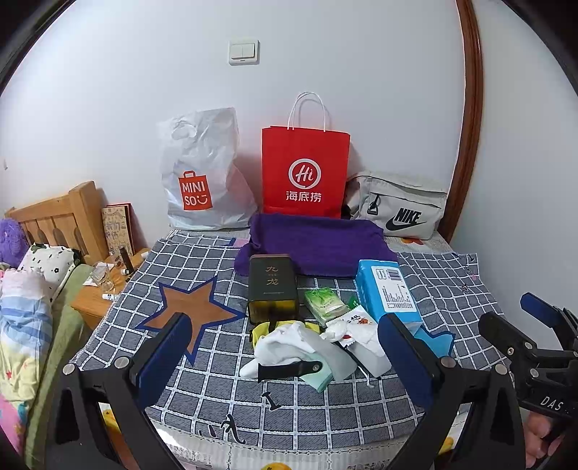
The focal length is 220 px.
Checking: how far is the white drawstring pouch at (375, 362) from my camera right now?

248 millimeters

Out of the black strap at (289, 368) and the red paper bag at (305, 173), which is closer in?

The black strap

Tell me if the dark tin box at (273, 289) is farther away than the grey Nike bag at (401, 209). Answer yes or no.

No

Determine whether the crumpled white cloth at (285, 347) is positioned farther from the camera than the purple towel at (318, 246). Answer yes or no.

No

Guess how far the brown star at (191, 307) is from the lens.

372 millimeters

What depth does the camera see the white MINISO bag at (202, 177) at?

476 millimeters

